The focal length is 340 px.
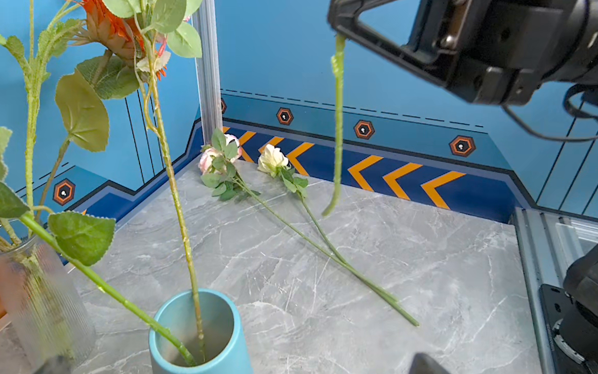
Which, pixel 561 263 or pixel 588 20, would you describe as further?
pixel 561 263

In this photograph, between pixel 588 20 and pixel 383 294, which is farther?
pixel 383 294

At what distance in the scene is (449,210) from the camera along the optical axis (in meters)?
0.855

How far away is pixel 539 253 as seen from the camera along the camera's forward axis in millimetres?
692

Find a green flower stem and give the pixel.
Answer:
(339, 125)

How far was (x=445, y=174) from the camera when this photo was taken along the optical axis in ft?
2.692

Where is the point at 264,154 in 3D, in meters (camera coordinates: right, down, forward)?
(-0.090, -0.077, 0.846)

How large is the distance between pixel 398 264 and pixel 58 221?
22.18 inches

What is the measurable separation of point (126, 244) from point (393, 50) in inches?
23.32

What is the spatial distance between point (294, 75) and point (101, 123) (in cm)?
57.1

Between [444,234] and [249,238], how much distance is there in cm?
37.2

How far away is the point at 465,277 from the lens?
0.632 meters

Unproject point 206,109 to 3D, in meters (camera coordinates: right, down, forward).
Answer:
(-0.259, -0.202, 0.924)

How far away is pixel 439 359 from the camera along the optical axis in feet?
1.666

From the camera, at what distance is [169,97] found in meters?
0.786

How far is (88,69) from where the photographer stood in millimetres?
345

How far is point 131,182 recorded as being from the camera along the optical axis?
72.4 cm

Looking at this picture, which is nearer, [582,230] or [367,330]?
[367,330]
